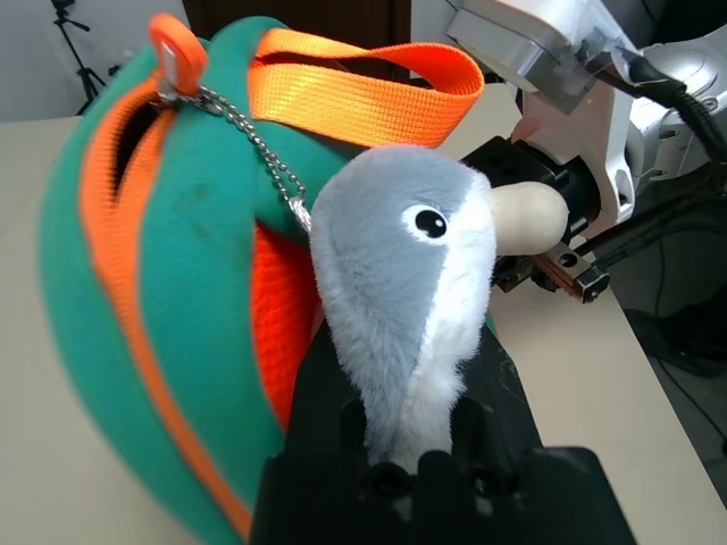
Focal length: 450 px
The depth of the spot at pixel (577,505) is 2.2 inches.
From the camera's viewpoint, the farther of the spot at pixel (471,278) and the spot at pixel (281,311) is the spot at pixel (281,311).
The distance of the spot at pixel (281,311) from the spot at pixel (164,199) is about 1.5 inches.
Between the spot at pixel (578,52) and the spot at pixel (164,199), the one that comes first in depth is the spot at pixel (164,199).
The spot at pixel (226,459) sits 4.3 inches from the camera.
